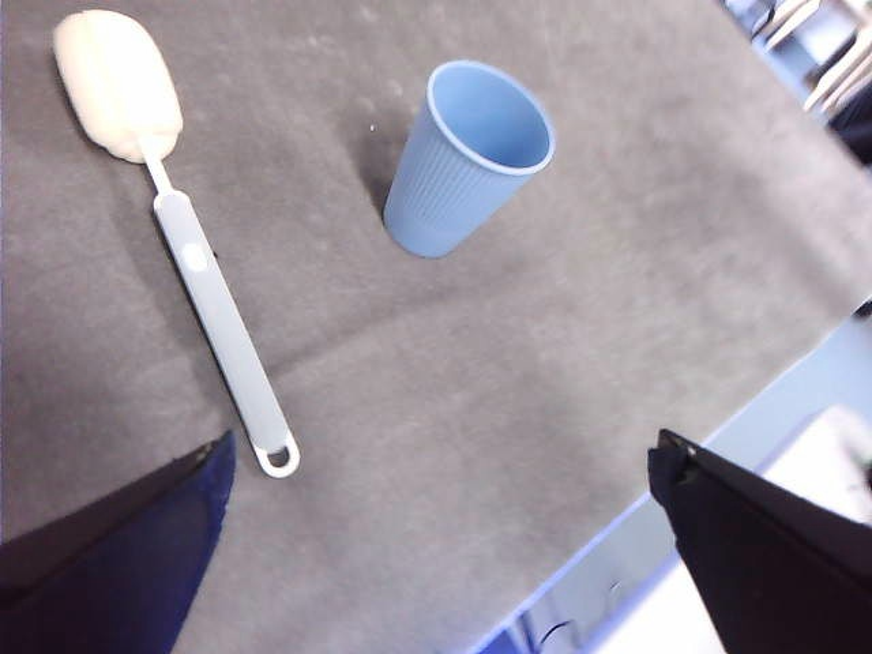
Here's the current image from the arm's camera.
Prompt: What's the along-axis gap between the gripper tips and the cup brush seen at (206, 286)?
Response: 197 millimeters.

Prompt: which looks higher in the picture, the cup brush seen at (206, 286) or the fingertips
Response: The cup brush seen at (206, 286).

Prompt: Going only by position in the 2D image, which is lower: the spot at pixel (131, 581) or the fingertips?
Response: The spot at pixel (131, 581).

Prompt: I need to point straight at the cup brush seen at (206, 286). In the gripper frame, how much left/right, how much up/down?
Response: 126 millimeters to the left / 22 millimeters down.

